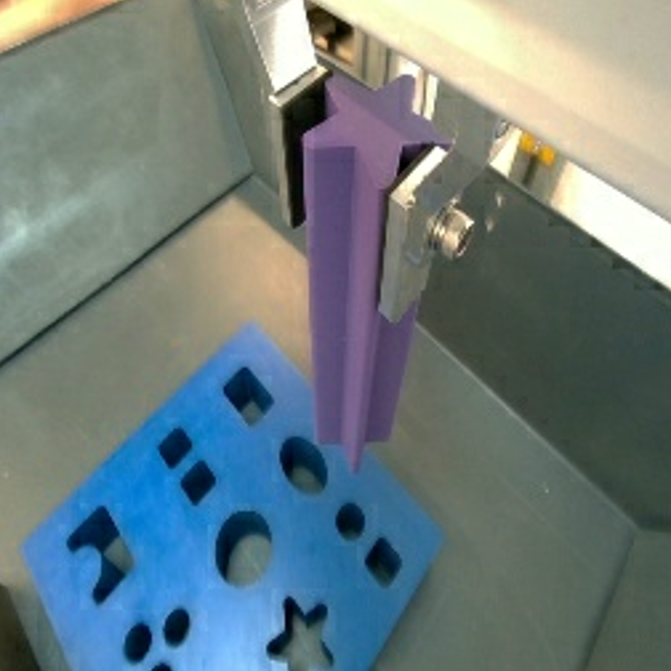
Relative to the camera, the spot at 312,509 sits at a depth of 13 inches.
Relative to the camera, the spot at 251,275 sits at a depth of 20 inches.
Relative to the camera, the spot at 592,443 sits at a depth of 15 inches.
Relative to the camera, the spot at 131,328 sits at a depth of 18 inches.
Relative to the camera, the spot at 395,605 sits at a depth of 12 inches.
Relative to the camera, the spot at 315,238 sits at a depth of 5 inches.
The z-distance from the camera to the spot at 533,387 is 16 inches.
